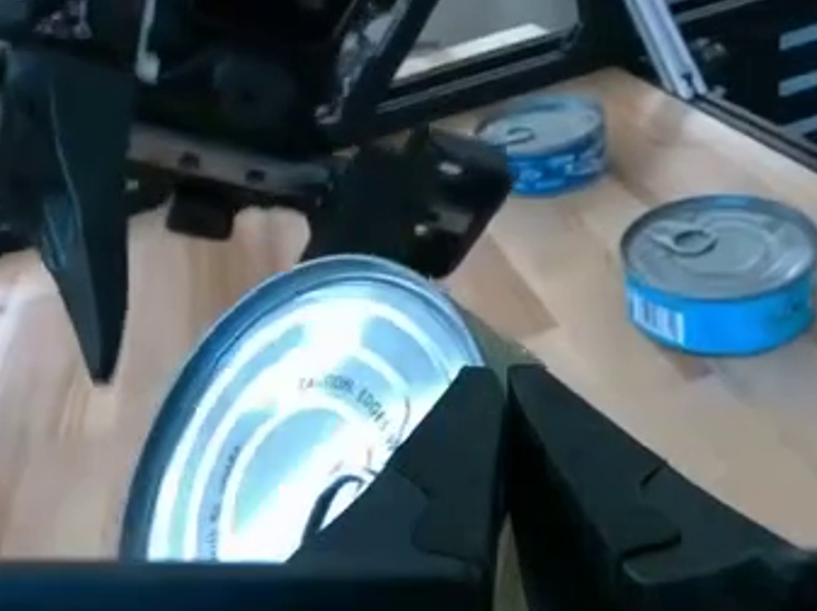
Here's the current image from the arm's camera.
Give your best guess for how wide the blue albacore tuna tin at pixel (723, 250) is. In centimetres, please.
7.5 centimetres wide.
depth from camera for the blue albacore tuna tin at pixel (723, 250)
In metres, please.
Around 0.346 metres.
